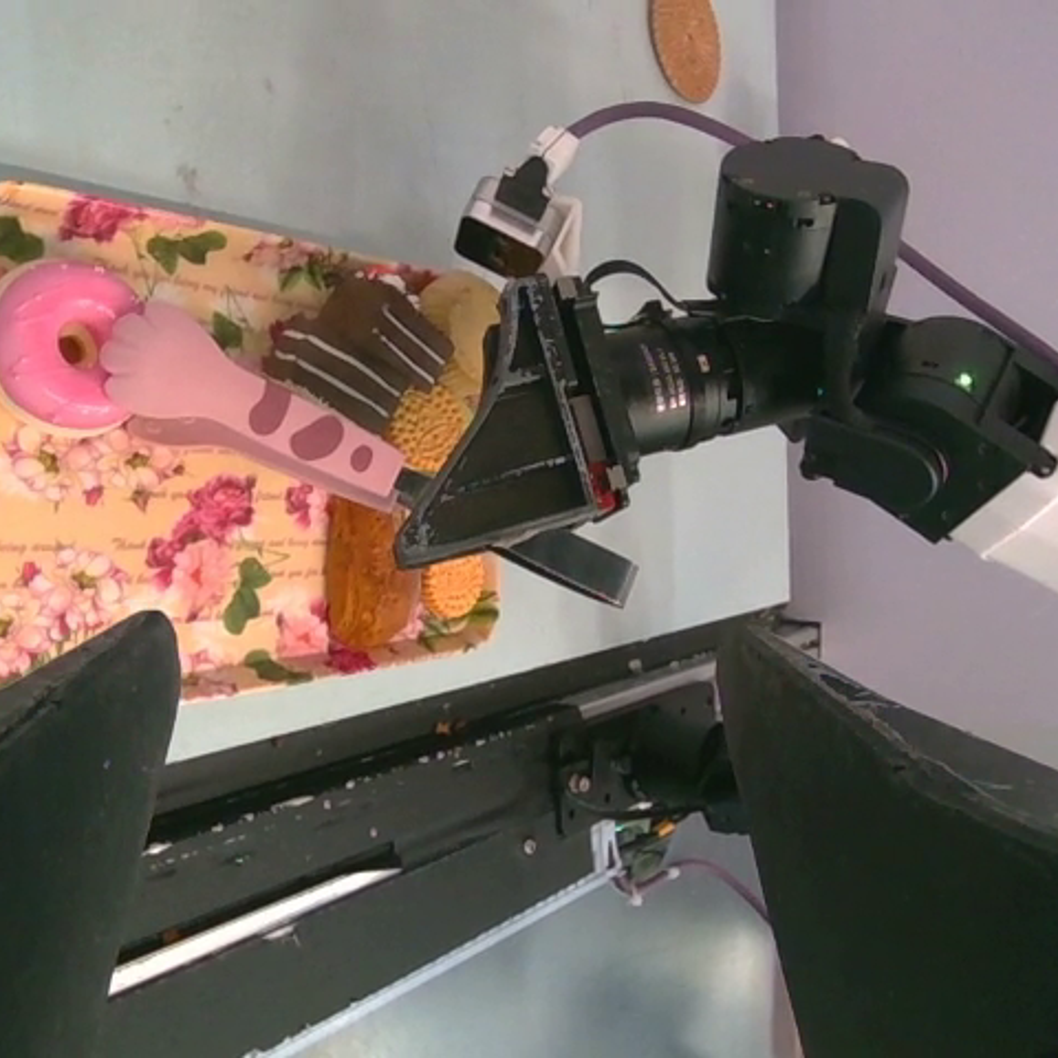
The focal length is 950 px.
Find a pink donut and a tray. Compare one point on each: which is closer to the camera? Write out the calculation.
Pink donut: pixel (54, 307), depth: about 35.7 cm
Tray: pixel (120, 527), depth: about 40.6 cm
Depths: 35.7 < 40.6
Answer: pink donut
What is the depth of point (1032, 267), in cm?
75.7
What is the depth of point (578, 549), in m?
0.403
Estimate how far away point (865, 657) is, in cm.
88.6
